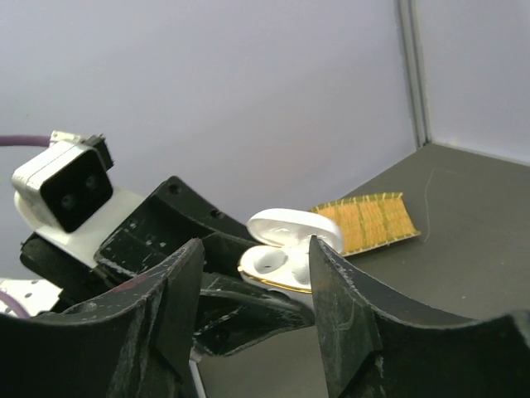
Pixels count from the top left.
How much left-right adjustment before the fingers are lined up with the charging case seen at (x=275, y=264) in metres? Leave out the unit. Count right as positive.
+0.01

